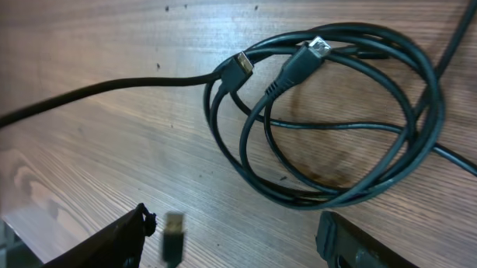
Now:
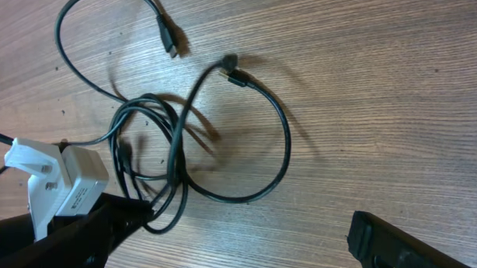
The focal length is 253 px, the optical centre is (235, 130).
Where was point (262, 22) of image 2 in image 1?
out of view
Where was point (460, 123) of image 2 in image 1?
out of view
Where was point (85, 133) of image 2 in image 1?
[179, 101]
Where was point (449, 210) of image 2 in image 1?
out of view
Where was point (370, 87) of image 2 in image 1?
out of view
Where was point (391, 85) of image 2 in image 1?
out of view
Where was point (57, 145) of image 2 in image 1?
moved
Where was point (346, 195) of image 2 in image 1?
out of view
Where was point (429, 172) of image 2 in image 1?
out of view
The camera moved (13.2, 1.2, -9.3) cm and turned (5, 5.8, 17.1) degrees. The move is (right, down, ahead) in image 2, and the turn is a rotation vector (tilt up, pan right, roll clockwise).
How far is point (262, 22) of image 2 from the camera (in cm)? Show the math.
Match in image 1: out of view, so can't triangulate
Depth by eye ≈ 25.1 cm
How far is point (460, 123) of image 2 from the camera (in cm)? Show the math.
Match in image 1: out of view, so can't triangulate
Depth by eye ≈ 20.1 cm
